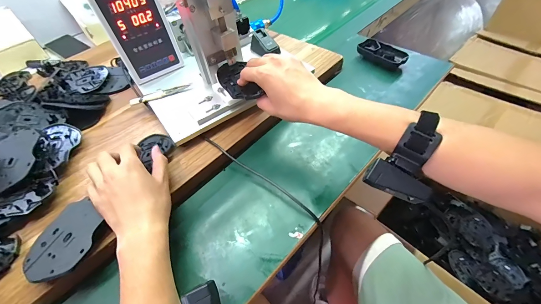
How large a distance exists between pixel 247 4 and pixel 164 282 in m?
1.209

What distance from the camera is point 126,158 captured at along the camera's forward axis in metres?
0.340

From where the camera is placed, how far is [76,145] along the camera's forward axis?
1.507 ft

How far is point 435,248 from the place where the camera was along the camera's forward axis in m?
0.682

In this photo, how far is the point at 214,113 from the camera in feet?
1.451

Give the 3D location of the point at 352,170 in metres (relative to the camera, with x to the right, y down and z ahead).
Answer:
(0.135, 0.031, 0.420)

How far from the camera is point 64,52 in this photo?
0.807 metres

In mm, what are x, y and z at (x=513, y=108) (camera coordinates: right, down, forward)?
(842, -149, 887)

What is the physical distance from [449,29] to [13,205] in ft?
5.274

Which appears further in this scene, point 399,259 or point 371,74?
point 371,74

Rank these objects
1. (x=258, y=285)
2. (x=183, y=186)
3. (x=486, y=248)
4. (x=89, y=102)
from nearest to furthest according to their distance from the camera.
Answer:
(x=258, y=285) → (x=183, y=186) → (x=89, y=102) → (x=486, y=248)

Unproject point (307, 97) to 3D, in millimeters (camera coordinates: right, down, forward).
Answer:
(48, -71, 332)

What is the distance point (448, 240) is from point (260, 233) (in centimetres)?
61.4

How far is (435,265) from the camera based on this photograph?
62.4 centimetres

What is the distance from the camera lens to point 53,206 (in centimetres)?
38.5

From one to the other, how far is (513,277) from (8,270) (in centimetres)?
99.2

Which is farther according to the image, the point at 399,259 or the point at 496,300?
the point at 496,300

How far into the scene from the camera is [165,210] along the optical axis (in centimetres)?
32.9

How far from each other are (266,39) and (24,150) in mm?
475

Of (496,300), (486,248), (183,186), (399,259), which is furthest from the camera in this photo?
(486,248)

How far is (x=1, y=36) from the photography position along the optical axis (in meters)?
0.718

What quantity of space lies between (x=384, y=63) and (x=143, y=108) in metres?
0.525

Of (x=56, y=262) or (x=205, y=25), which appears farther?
(x=205, y=25)
